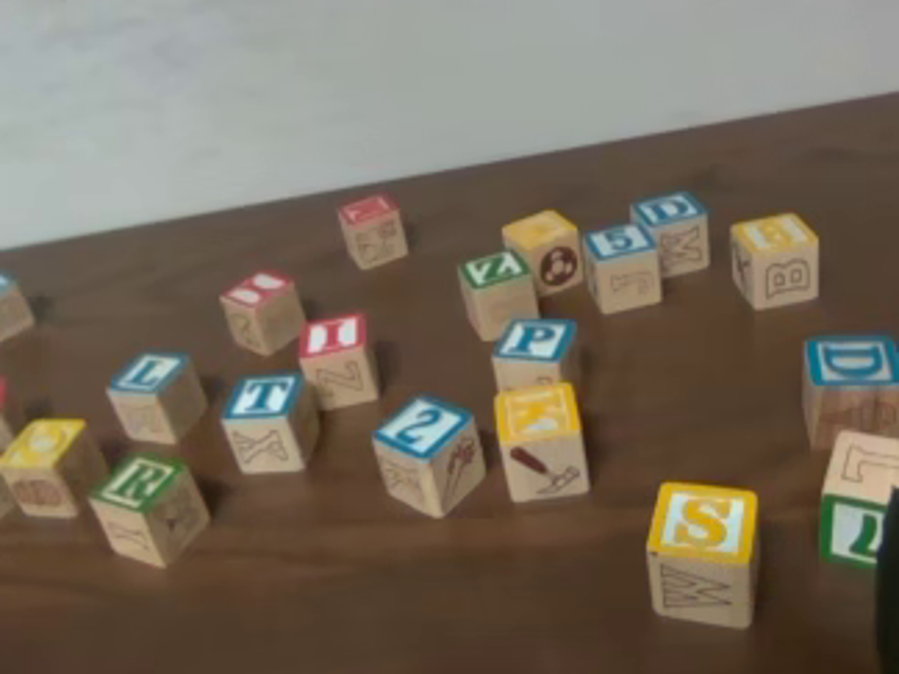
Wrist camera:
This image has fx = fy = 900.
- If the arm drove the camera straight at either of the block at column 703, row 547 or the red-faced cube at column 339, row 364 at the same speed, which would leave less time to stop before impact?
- the block
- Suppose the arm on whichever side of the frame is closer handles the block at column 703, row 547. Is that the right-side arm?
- yes
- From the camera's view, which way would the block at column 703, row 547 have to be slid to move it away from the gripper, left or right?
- right
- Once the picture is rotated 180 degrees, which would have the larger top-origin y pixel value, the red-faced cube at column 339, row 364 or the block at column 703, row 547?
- the red-faced cube
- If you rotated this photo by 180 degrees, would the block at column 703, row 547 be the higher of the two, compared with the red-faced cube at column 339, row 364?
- yes
